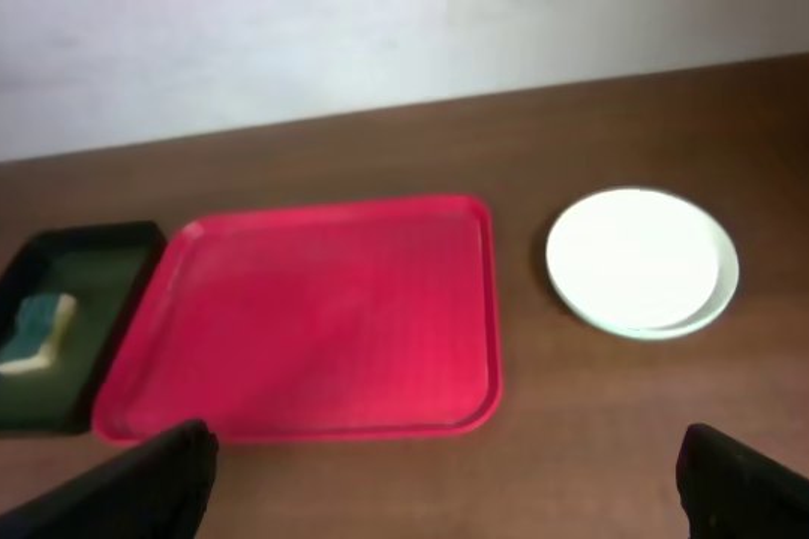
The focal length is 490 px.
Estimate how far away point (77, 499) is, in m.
0.063
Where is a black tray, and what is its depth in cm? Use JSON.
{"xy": [93, 262], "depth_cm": 63.3}
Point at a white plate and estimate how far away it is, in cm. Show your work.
Position in the image: (643, 256)
Endpoints: (547, 264), (737, 264)
Apparent size = 737 − 547 = 190 px
Actual size ≈ 18.8 cm
Depth = focal length × actual size / apparent size = 490 × 18.8 / 190 = 48.5 cm
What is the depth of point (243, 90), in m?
0.750
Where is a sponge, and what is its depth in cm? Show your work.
Position in the image: (26, 354)
Endpoints: (15, 323), (57, 346)
Apparent size = √((57 − 15)² + (346 − 323)²) = 48 px
Actual size ≈ 5.4 cm
Depth = focal length × actual size / apparent size = 490 × 5.4 / 48 = 55.1 cm
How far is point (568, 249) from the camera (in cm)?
53.6
